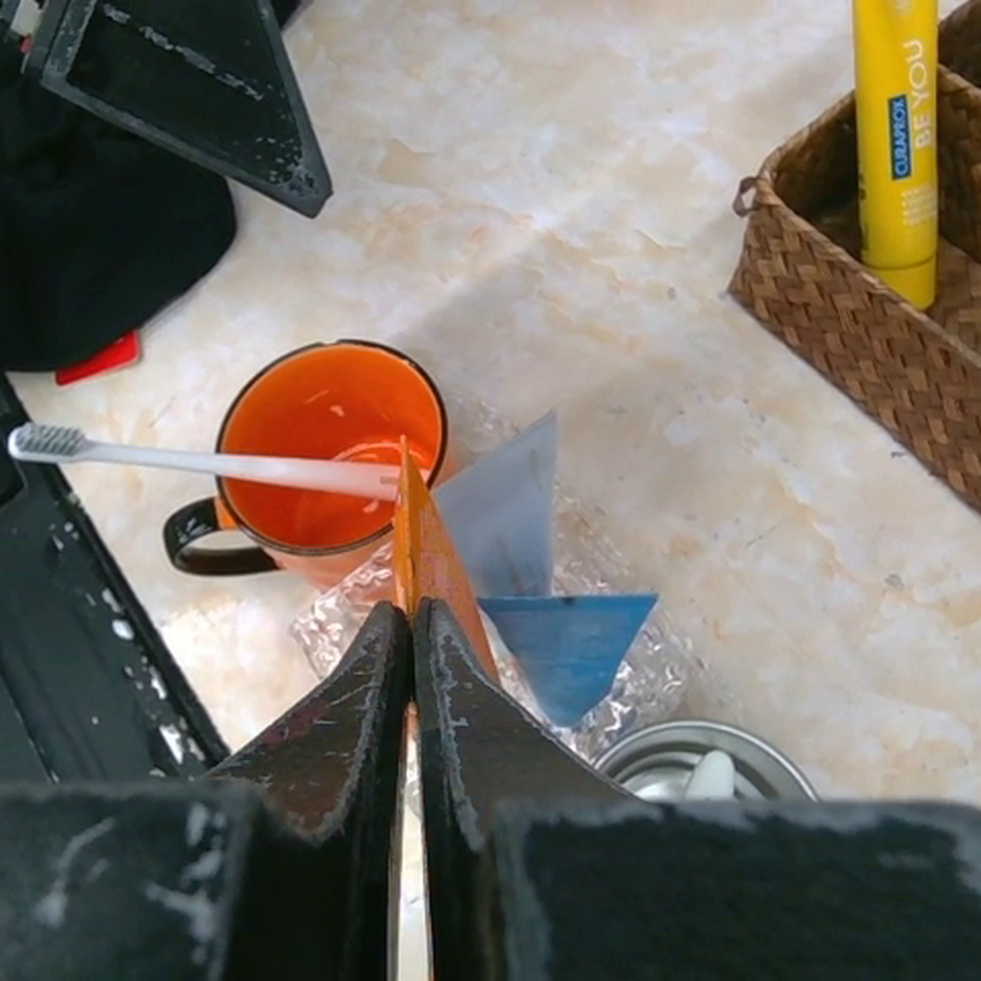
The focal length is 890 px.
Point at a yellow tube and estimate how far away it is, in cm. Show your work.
Location: (904, 184)
Edge pixels: (859, 154), (935, 154)
Apparent span = 935 - 859 = 76 px
Physical span ≈ 3.0 cm
Depth = focal length × physical span / apparent span = 890 × 3.0 / 76 = 35.1 cm
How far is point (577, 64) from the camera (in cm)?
49.2
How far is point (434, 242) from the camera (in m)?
0.46
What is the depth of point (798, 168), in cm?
37.7
